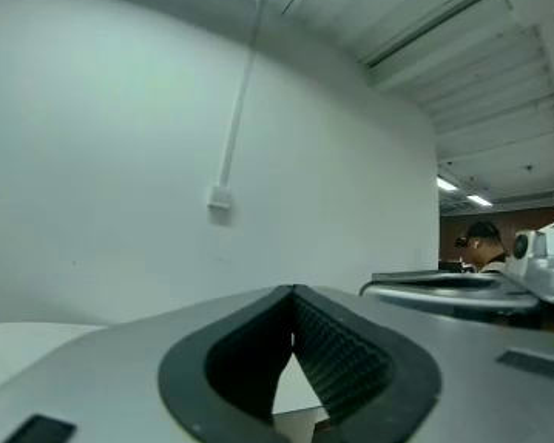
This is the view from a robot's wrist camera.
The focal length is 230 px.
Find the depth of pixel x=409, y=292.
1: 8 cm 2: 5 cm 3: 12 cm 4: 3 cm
3
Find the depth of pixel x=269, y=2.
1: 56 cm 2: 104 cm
2
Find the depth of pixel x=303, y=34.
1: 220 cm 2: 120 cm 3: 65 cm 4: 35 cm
2
